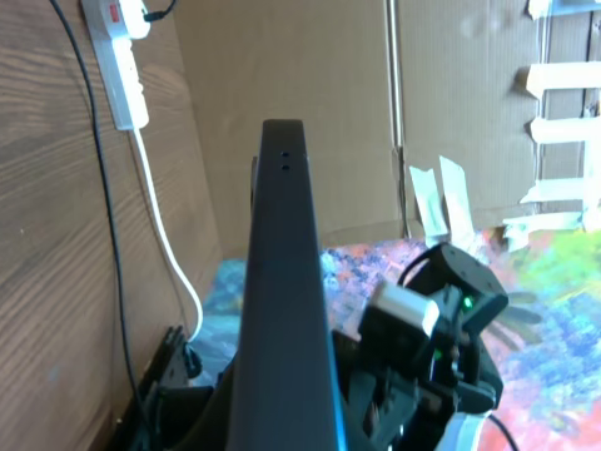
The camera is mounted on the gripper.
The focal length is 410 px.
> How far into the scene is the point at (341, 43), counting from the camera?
83.6 cm
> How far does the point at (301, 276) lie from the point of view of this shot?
8.0 cm
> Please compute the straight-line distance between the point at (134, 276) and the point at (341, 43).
62.6 cm
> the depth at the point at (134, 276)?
49.0 cm
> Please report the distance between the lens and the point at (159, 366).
50.6 cm
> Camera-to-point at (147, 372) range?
48.7 cm
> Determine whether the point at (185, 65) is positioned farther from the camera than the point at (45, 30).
yes
